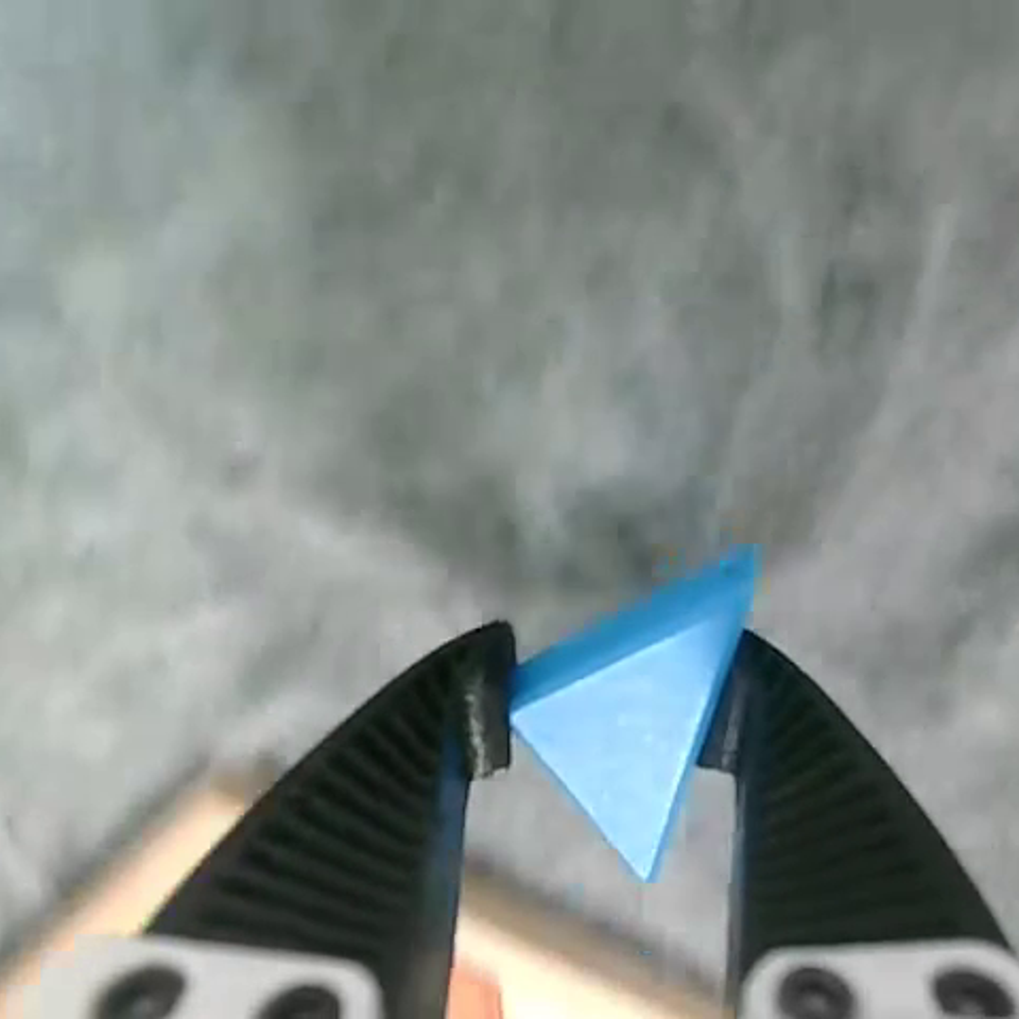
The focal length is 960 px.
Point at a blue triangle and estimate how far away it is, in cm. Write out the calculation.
Position in the image: (631, 722)
Edges: (538, 656), (713, 718)
Apparent span = √((713 − 538)² + (718 − 656)²) = 186 px
Real span ≈ 2.2 cm
Depth = focal length × real span / apparent span = 960 × 2.2 / 186 = 11.4 cm
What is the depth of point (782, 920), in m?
0.083
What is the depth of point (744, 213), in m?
0.106
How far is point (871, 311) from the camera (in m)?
0.113
